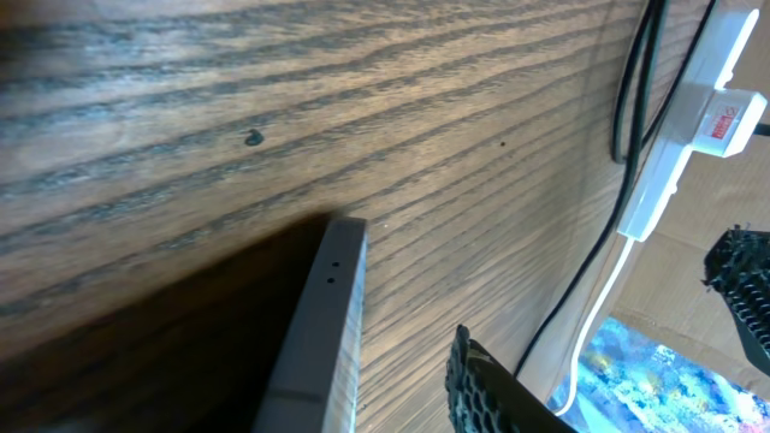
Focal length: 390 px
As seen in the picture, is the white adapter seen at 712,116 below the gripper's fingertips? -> No.
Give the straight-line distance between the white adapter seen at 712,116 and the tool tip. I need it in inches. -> It's 13.9in.
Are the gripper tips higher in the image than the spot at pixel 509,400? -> Yes.
